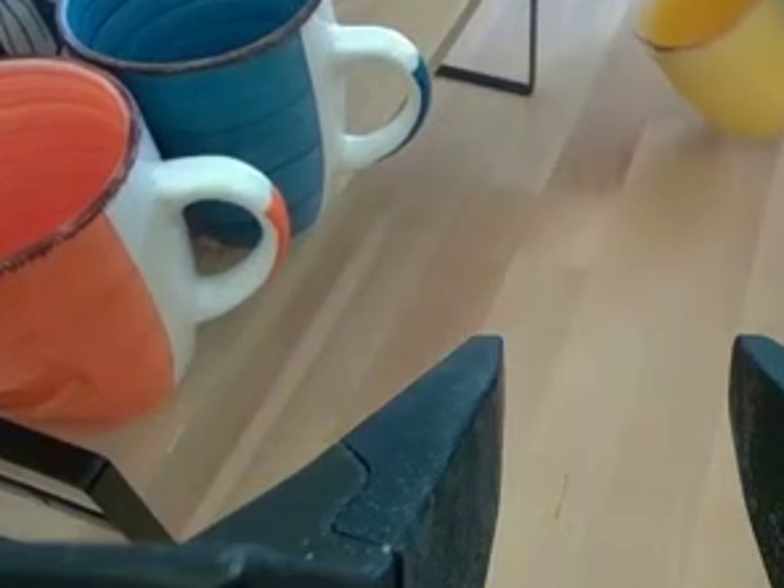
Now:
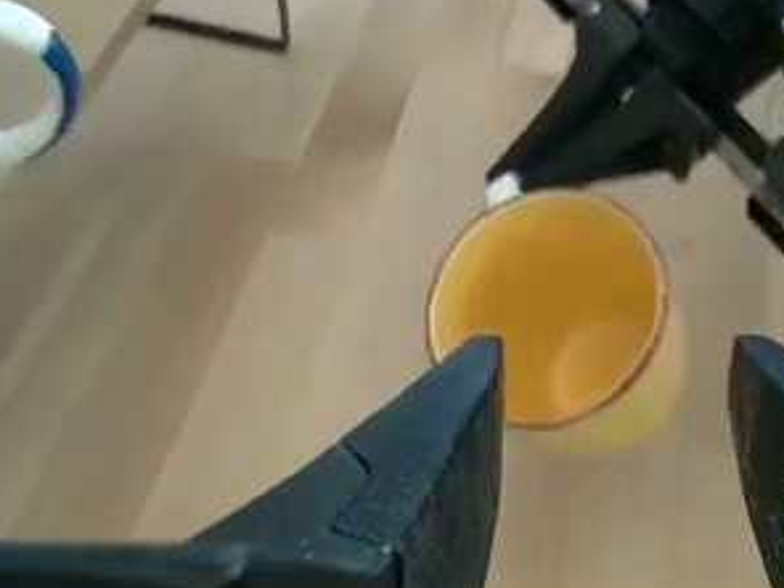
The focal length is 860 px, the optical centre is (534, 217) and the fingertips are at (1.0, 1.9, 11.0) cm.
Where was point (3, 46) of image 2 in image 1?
[387, 63]
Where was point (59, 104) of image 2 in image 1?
[414, 112]
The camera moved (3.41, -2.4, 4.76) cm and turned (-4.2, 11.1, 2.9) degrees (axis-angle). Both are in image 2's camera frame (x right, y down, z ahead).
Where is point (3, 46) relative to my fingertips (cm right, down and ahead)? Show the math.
Same point in image 1: (387, 63)
Lens distortion: small
With the camera's turn undone = (387, 63) rotated by (4.2, -11.1, -2.9) degrees = (193, -1)
Shift in x = 193 − 3 = 190 px
Pixels from centre = 193 − 534 = -341 px
Depth = (focal length × move right − pixels from centre × move ahead) / shift = (860 × 3.41 − (-341) × 4.76) / 190 = (2932.6 − (-1623.16)) / 190 = 4555.76 / 190 = 24.0 cm
Right of the camera ≈ -15.0 cm
Down from the camera ≈ -4.8 cm
From the fingertips = (right, down, depth) − fingertips = (-15.0, -4.8, 24.0) − (1.0, 1.9, 11.0) = (-16.0, -6.7, 13.0) cm
Between the fingers? no
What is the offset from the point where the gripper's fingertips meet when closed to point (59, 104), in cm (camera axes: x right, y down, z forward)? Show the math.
Same point in image 1: (414, 112)
Lens distortion: small
With the camera's turn undone = (414, 112) rotated by (4.2, -11.1, -2.9) degrees = (227, 51)
Shift in x = 227 − 59 = 168 px
Pixels from centre = 227 − 534 = -307 px
Depth = (focal length × move right − pixels from centre × move ahead) / shift = (860 × 3.41 − (-307) × 4.76) / 168 = (2932.6 − (-1461.32)) / 168 = 4393.92 / 168 = 26.2 cm
Right of the camera ≈ -14.7 cm
Down from the camera ≈ -3.5 cm
From the fingertips = (right, down, depth) − fingertips = (-14.7, -3.5, 26.2) − (1.0, 1.9, 11.0) = (-15.7, -5.4, 15.2) cm
Between the fingers? no
